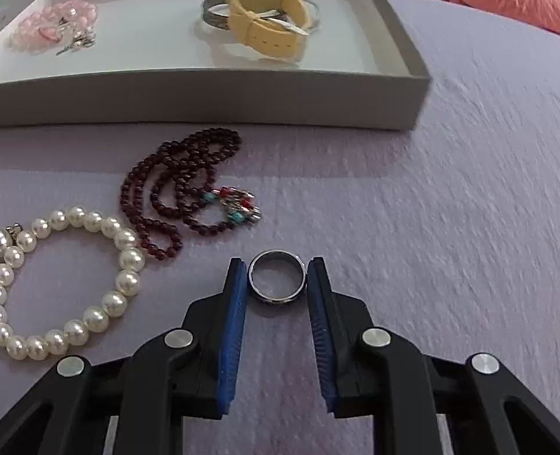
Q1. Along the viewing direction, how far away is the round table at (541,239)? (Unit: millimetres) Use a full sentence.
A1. From the lens, the round table at (541,239) is about 144 millimeters away.

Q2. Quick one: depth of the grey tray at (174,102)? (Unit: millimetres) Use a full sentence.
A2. The grey tray at (174,102) lies at roughly 160 millimeters from the camera.

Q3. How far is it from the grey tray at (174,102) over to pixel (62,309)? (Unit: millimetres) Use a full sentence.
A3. The distance separating the grey tray at (174,102) and pixel (62,309) is roughly 107 millimeters.

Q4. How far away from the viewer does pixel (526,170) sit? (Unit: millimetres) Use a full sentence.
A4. The depth at pixel (526,170) is 169 millimeters.

